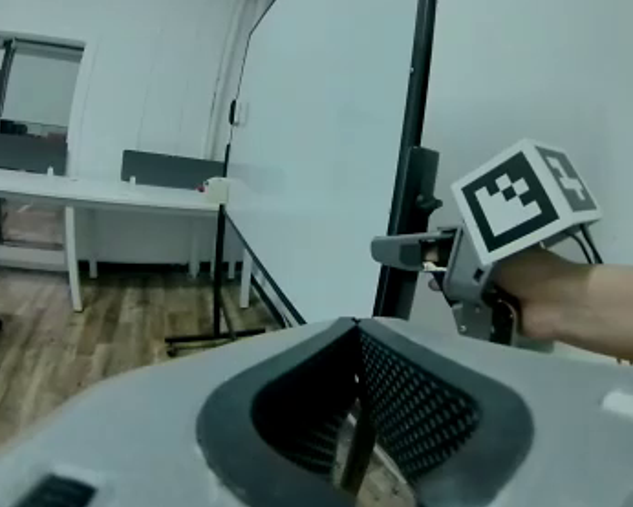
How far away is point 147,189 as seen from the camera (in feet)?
5.994

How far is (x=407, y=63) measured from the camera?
247 mm

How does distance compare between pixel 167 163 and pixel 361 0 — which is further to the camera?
pixel 167 163

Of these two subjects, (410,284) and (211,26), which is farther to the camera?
(211,26)

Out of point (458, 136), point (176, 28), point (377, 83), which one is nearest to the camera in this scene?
point (377, 83)

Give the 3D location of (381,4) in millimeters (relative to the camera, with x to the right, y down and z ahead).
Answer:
(81, -337, 272)

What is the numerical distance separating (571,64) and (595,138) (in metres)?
0.203

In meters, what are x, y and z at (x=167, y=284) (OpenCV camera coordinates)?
(-1.202, 0.284, 2.197)

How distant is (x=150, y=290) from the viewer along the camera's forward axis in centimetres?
206.3

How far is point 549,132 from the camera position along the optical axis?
0.489 m

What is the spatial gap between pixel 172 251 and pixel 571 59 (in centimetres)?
271.3

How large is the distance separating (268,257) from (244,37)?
236.5cm

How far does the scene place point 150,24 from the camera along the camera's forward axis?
160.6 centimetres

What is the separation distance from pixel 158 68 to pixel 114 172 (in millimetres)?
901

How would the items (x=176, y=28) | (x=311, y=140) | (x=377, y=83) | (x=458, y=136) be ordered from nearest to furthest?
(x=377, y=83) → (x=311, y=140) → (x=458, y=136) → (x=176, y=28)

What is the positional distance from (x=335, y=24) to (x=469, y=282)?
1.564 feet

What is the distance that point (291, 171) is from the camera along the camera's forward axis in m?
0.535

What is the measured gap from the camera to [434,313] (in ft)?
2.837

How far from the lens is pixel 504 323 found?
0.182 metres

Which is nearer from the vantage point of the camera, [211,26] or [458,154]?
[458,154]

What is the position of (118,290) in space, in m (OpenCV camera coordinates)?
(-1.487, 0.331, 1.946)

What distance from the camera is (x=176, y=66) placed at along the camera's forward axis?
1.838m

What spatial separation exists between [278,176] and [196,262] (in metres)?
2.042
